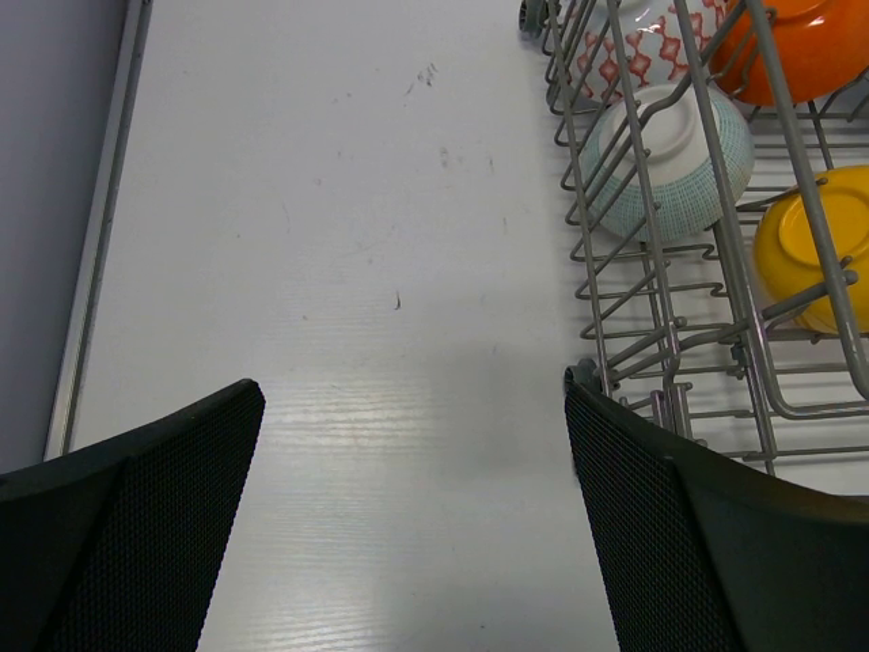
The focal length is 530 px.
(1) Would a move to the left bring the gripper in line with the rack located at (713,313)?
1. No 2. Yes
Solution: 1
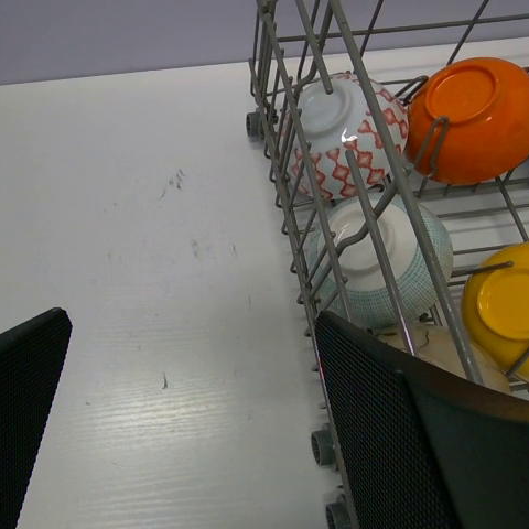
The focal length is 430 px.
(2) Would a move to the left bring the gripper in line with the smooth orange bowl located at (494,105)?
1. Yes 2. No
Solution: 2
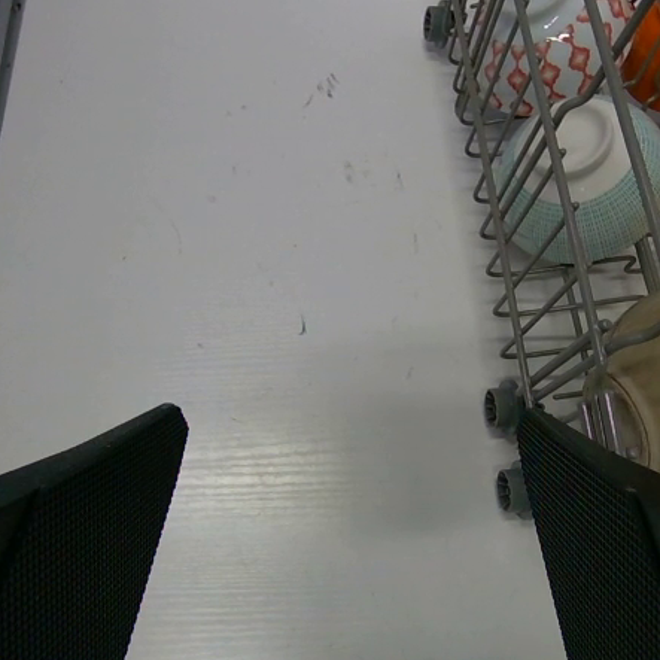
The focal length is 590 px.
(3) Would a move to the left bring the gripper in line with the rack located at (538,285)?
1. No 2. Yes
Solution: 1
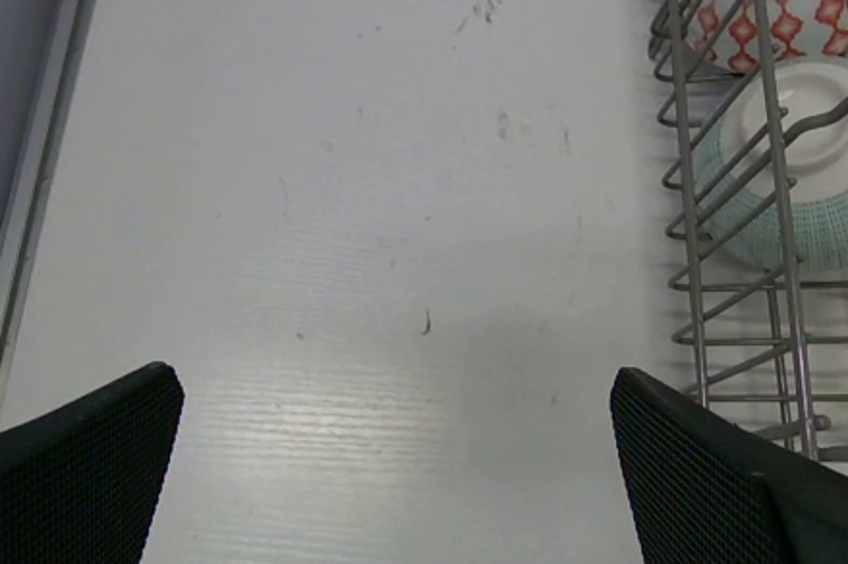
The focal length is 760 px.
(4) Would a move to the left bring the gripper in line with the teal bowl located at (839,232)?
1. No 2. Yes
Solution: 1
